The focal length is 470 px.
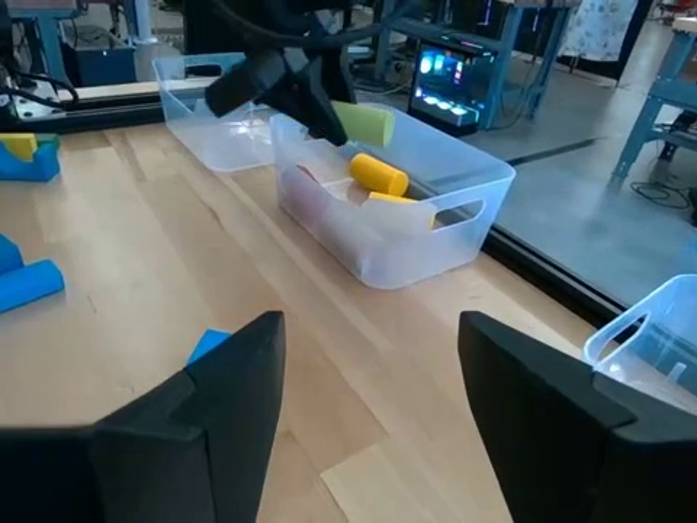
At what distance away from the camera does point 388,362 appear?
31.4cm

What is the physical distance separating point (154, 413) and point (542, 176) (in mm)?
3134

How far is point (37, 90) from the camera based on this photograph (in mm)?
598

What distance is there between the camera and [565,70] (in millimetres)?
5458

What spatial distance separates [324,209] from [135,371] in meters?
0.19

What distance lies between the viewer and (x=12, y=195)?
0.44 m

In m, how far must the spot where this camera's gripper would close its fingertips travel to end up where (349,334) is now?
0.22

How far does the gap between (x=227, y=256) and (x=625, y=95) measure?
5.45 meters

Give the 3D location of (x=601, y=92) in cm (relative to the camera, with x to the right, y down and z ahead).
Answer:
(251.6, -168.3, 478.2)

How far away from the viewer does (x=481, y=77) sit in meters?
3.29

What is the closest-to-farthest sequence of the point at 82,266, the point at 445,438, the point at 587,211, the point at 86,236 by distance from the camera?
the point at 445,438
the point at 82,266
the point at 86,236
the point at 587,211

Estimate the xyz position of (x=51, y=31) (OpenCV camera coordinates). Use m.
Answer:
(-1.065, -0.825, 1.621)

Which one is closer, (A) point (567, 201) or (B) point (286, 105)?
(B) point (286, 105)

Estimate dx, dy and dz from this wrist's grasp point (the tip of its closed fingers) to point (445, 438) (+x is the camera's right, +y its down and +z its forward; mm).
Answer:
(50, 82, 162)

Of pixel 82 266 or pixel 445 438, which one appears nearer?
pixel 445 438

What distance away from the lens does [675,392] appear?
31.3 centimetres

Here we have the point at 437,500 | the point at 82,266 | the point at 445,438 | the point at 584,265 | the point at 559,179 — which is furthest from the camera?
the point at 559,179

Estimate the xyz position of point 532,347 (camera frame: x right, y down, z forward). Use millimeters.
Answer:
(34, 16, 88)

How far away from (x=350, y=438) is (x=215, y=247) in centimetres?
21.0

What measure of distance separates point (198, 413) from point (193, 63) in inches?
27.14

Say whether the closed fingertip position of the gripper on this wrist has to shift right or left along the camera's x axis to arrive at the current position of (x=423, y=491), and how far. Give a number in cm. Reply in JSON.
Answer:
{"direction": "right", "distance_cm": 3.3}

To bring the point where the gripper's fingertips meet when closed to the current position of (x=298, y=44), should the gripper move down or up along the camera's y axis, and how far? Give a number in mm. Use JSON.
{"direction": "up", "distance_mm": 176}

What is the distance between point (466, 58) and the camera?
3.27m

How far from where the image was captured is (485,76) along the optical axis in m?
3.27

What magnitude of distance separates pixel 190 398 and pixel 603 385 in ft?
0.20

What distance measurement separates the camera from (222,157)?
0.52m

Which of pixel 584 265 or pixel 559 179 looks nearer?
pixel 584 265
